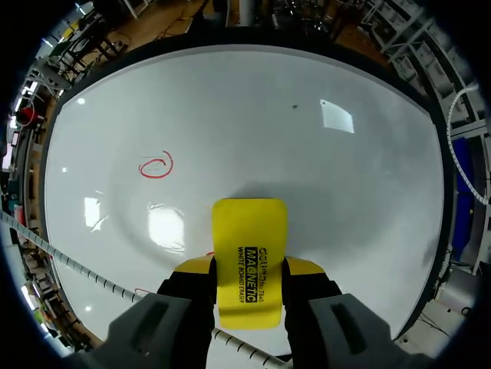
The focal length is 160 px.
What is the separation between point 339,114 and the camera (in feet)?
0.47

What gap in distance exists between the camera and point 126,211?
0.441 ft

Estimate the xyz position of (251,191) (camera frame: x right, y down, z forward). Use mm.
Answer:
(1, 2, 138)

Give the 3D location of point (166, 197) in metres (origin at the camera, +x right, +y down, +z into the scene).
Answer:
(-0.077, 0.008, 0.136)

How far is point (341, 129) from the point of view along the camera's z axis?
14.1 cm

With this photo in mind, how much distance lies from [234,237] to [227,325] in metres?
0.07

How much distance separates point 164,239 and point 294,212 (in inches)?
4.89

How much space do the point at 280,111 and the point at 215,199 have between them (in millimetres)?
102

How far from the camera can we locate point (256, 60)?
0.467 feet

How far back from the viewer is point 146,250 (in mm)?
133

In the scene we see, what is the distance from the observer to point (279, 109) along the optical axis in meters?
0.14

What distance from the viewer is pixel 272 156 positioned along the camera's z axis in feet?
0.46

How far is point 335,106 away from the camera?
0.14m

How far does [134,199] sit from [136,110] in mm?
103

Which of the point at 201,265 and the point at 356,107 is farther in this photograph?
the point at 356,107

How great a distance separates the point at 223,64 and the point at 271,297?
221 mm

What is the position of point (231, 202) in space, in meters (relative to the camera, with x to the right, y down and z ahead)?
(-0.010, 0.008, 0.092)

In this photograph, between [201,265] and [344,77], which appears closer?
[201,265]

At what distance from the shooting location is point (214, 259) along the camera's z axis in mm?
91

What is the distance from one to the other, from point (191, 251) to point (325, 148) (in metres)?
0.16

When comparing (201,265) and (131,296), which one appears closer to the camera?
(201,265)
